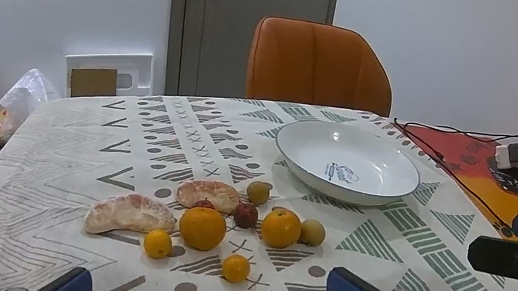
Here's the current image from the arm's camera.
(1) Suppose a bug flipped the camera feed horizontally. Would the orange fruit at pixel (203, 225) then show up to the right or left of the dull yellow fruit at pixel (312, 229)?
Solution: Right
(2) If the image were flipped so that left becomes right, which side of the orange fruit at pixel (203, 225) would the dull yellow fruit at pixel (312, 229) be on, left or right?
Solution: Left
